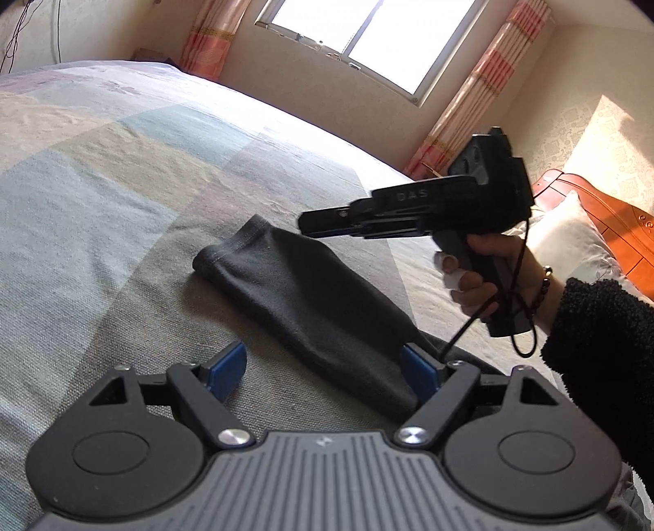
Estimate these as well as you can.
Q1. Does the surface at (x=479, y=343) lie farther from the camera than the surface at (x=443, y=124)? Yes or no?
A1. No.

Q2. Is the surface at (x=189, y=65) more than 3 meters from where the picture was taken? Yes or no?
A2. No.

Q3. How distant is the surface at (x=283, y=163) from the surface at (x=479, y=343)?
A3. 0.39 meters.

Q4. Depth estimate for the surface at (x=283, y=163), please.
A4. 0.47 meters.

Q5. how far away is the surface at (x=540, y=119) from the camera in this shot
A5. 1.62 meters.

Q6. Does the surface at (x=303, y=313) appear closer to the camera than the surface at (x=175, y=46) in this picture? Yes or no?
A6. Yes.

